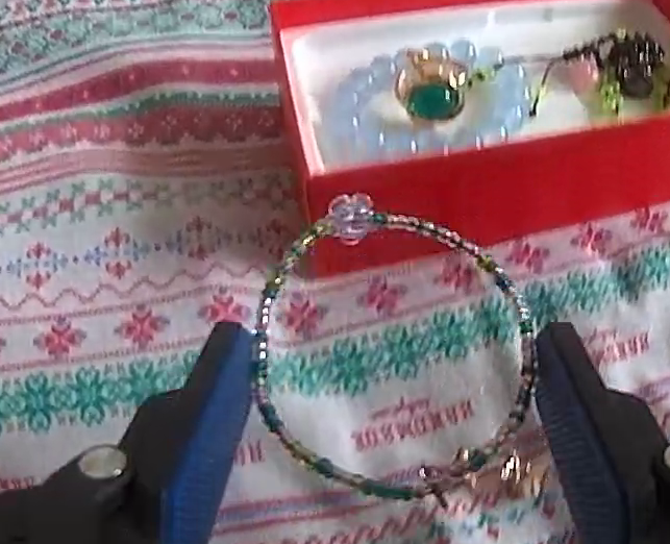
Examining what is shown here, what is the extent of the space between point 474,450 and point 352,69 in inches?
5.49

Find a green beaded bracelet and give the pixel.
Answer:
(392,346)

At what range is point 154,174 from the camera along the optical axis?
0.243 m

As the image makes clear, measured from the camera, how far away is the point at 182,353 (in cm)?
19.5

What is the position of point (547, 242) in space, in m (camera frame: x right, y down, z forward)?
(0.080, -0.010, 0.233)

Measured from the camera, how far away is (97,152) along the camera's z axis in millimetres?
241

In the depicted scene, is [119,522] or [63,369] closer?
[119,522]

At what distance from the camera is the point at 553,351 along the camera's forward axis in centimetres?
10.8

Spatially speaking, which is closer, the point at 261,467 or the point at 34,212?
the point at 261,467

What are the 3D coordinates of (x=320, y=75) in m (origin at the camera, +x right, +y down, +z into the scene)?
(-0.006, -0.072, 0.228)

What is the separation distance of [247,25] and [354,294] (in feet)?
0.490

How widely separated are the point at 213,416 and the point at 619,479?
2.37 inches

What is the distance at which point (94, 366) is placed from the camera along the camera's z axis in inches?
7.50

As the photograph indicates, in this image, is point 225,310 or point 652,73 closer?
point 225,310

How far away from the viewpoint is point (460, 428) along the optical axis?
19.8cm

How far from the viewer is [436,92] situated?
209 mm

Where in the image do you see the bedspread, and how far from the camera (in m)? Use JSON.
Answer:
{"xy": [1, 169], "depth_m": 0.234}

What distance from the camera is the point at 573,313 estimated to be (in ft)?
0.689

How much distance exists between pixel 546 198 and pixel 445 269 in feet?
0.145
